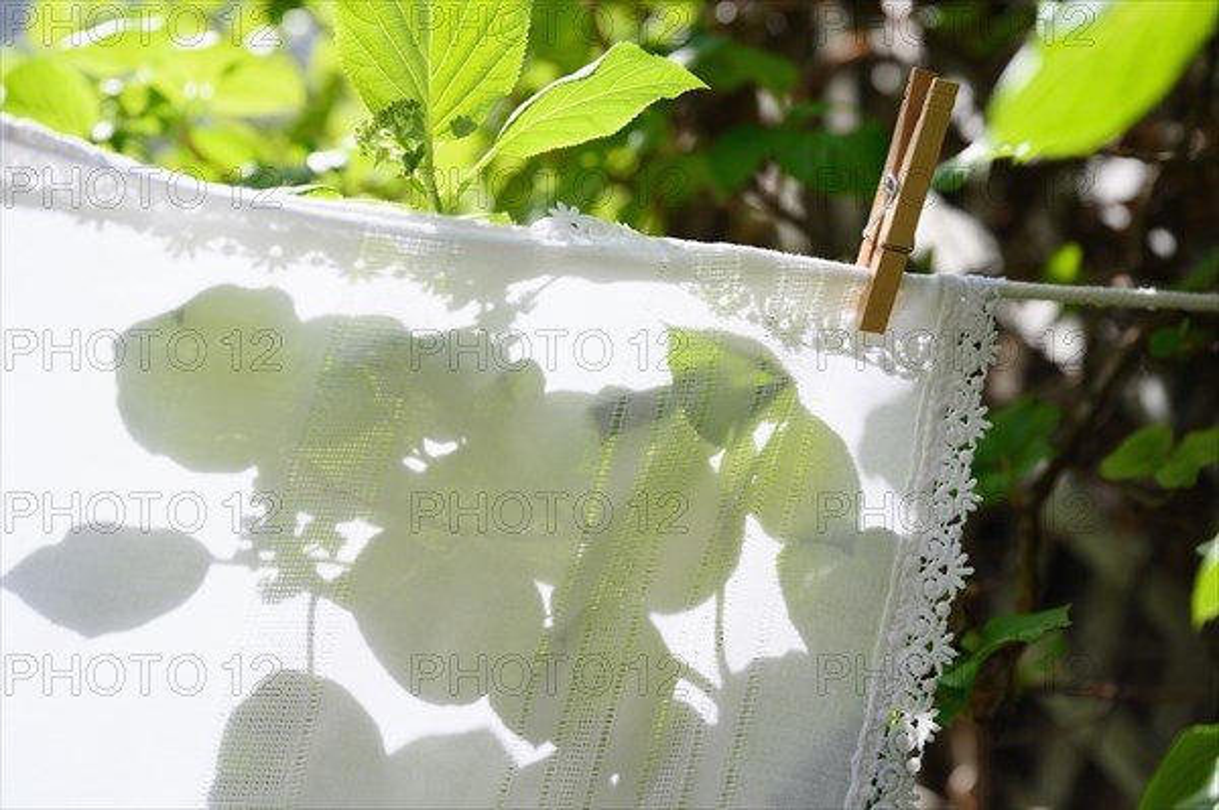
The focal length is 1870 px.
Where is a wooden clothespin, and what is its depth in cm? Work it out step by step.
Location: (903, 193)
Edge pixels: (866, 329), (933, 74)
Apparent size = √((933 − 866)² + (329 − 74)²) = 264 px
Physical size ≈ 7.4 cm
Distance from the camera = focal length × physical size / apparent size = 1870 × 7.4 / 264 = 52.4 cm
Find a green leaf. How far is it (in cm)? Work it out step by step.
Location: (592, 102)
Edge pixels: (484, 161), (679, 65)
Apparent size = √((679 − 484)² + (161 − 65)²) = 217 px
Physical size ≈ 6.1 cm
Distance from the camera = focal length × physical size / apparent size = 1870 × 6.1 / 217 = 52.6 cm
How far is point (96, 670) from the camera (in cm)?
51.3
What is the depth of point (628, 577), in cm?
54.3
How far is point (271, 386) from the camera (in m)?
0.52
